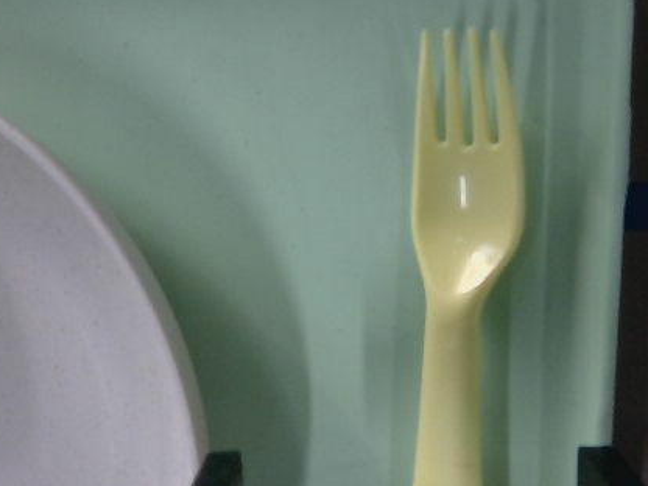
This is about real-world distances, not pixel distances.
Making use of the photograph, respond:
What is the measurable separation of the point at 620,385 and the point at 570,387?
11mm

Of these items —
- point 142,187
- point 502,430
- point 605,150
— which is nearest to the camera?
point 605,150

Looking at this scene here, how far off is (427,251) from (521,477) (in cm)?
5.8

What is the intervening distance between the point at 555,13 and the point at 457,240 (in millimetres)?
52

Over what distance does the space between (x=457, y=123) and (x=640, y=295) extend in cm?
5.4

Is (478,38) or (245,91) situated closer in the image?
(478,38)

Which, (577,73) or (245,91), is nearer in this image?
(577,73)

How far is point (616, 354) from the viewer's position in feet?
0.51

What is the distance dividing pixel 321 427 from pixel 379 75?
0.09 meters

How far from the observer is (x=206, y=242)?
18.5cm

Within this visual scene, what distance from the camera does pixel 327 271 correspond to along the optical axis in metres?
0.18

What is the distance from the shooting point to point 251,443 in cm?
19.0

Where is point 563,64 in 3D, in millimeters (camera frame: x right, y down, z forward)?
(50, -38, 149)

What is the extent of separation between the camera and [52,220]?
19.1 centimetres

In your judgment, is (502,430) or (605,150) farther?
(502,430)

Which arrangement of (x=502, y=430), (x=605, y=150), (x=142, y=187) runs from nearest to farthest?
1. (x=605, y=150)
2. (x=502, y=430)
3. (x=142, y=187)

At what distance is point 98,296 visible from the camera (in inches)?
7.57

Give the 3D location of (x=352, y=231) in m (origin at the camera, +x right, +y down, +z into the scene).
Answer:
(0.007, -0.003, 0.172)

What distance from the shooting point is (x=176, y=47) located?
0.18 meters

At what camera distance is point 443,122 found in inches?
6.25

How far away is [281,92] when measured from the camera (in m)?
0.17

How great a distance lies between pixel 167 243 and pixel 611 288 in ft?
0.36

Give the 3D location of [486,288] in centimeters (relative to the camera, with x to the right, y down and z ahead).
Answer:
(3.5, 1.0, 15.5)
